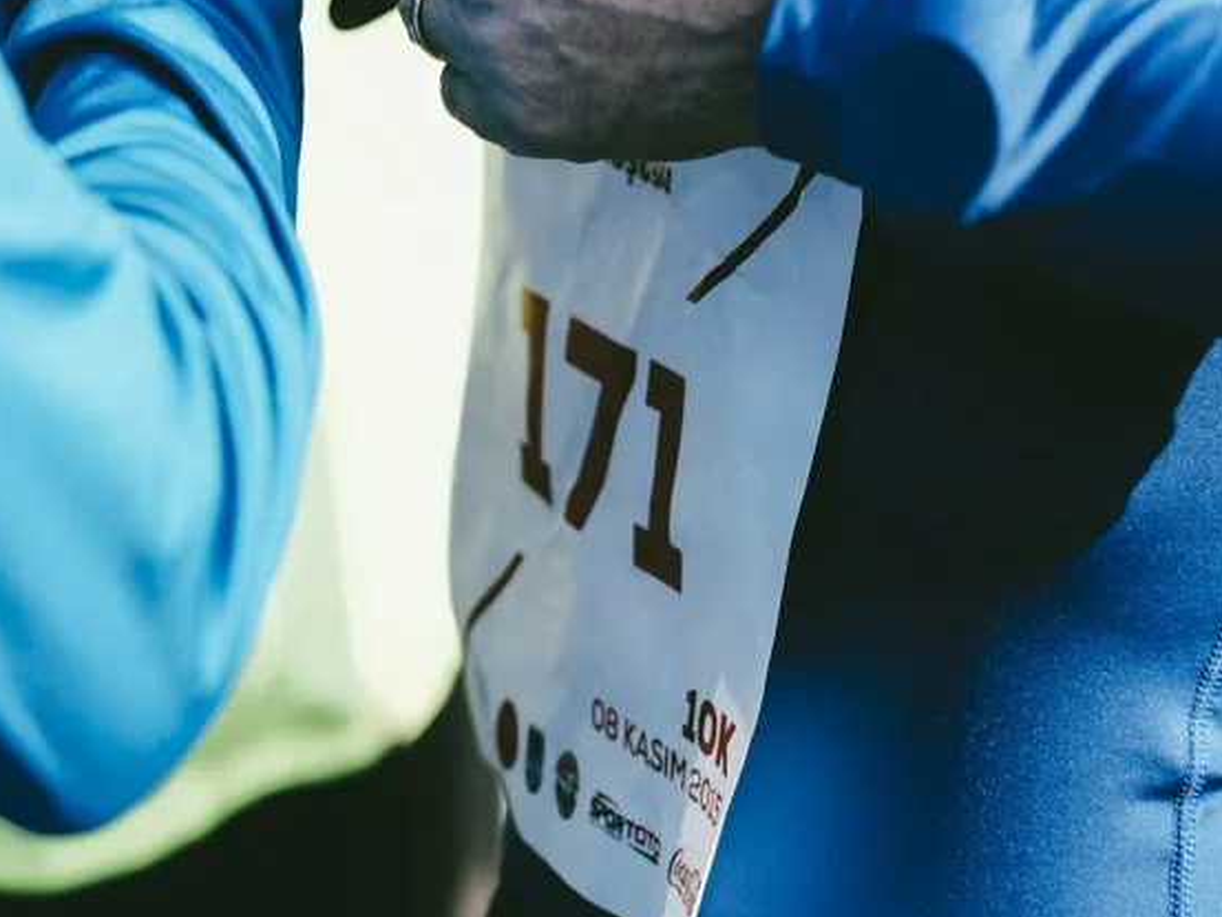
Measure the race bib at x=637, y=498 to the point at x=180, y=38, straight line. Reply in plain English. Straight-line distance, the race bib at x=637, y=498 to the point at x=180, y=38: 17.9 cm.
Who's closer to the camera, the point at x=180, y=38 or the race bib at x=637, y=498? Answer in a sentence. From the camera's viewpoint, the closer of the point at x=180, y=38 and the race bib at x=637, y=498 is the point at x=180, y=38.
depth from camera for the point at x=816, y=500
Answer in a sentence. Looking through the camera, the point at x=816, y=500 is about 67.9 cm away.
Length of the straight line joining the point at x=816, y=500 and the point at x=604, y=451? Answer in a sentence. The distance of the point at x=816, y=500 from the point at x=604, y=451 is about 6.2 cm.
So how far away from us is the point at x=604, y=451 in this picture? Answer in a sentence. From the lens, the point at x=604, y=451 is about 72.2 cm away.
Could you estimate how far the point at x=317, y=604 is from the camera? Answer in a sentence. The camera is separated from the point at x=317, y=604 by 87.6 cm.
